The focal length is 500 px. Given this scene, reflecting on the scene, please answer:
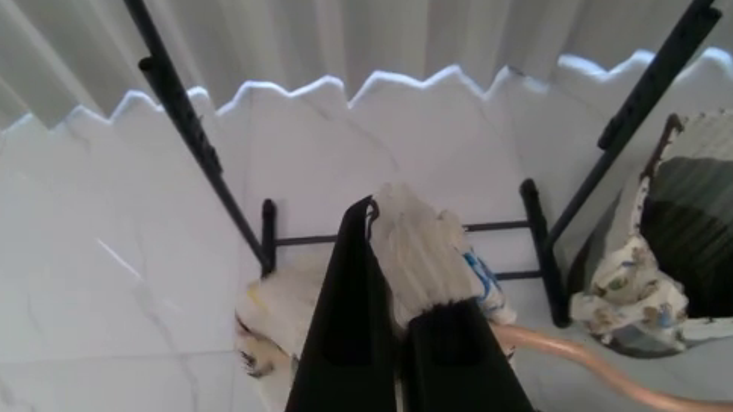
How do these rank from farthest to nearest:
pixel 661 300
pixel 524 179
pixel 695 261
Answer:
1. pixel 524 179
2. pixel 695 261
3. pixel 661 300

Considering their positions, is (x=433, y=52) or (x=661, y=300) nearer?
(x=661, y=300)

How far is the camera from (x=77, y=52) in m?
1.35

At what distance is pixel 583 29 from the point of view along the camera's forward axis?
1431mm

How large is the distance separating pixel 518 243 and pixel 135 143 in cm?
116.5

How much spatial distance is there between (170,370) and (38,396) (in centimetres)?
32.7

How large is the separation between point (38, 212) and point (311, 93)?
0.89m

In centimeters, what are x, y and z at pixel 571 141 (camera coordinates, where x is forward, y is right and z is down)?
(145.7, 59.2, -18.4)

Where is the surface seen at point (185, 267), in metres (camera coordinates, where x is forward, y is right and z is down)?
(1.289, -0.486, 0.166)

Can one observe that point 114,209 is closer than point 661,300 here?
No

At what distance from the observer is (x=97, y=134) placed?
150.8cm

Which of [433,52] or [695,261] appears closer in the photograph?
[695,261]

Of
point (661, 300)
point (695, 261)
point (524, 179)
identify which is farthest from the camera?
point (524, 179)

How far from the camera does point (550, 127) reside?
1484mm

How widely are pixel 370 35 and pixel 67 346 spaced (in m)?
1.16

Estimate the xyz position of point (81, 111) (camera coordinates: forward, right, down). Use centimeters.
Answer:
(154.5, -92.2, -30.6)

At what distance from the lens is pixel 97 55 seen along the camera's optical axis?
4.548 ft

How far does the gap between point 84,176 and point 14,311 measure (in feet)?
1.40

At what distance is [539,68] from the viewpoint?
1.51 m

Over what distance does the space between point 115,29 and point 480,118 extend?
1065 mm

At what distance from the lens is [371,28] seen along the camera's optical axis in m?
1.40

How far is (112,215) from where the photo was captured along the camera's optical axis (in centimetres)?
136.9

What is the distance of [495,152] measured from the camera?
1447mm
